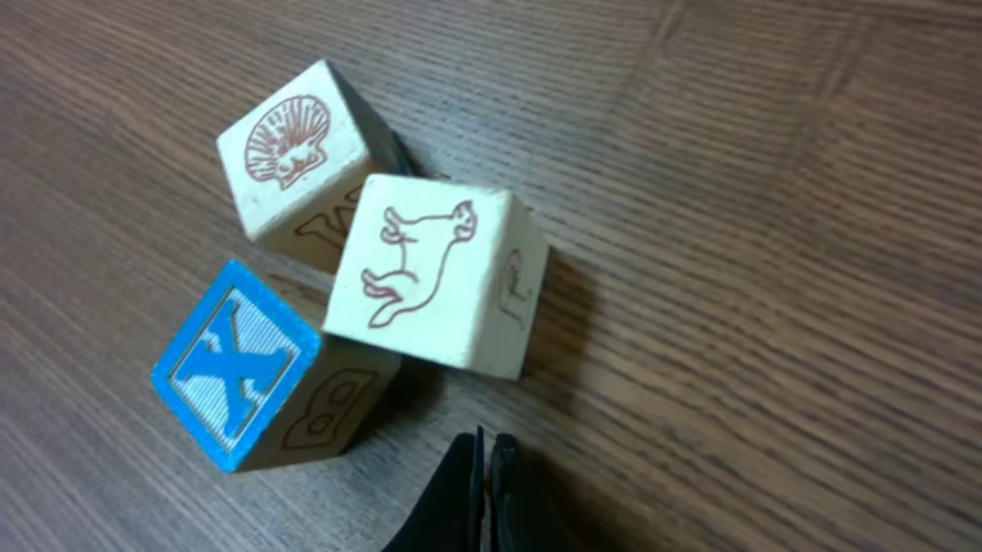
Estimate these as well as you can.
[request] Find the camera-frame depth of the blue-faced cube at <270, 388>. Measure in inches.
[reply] Somewhere near 3.4 inches.
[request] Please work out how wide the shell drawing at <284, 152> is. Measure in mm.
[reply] Approximately 21 millimetres.
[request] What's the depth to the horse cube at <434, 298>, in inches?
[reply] It's roughly 3.2 inches from the lens.
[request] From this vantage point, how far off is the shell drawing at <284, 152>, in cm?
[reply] Around 10.0 centimetres.
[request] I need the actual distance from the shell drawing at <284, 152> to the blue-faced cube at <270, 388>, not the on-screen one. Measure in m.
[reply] I'd say 0.047 metres.
